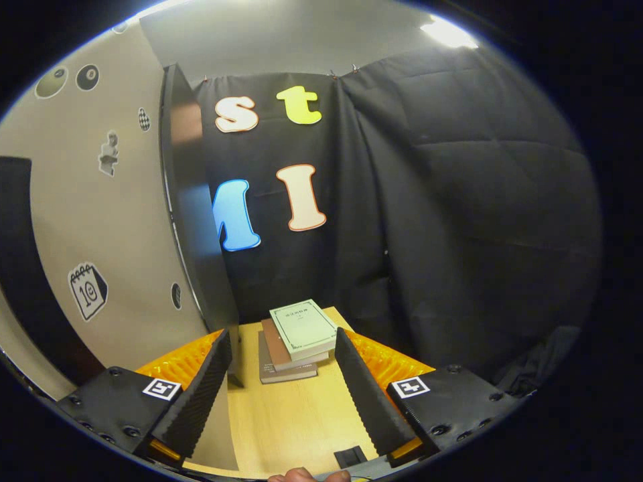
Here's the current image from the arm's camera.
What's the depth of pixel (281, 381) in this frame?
About 39.8 centimetres

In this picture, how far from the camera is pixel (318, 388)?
About 37.8 centimetres

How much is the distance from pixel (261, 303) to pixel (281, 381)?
About 33.0 centimetres

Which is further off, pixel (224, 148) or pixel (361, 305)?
Pixel (361, 305)

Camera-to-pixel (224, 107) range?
About 57.3 centimetres

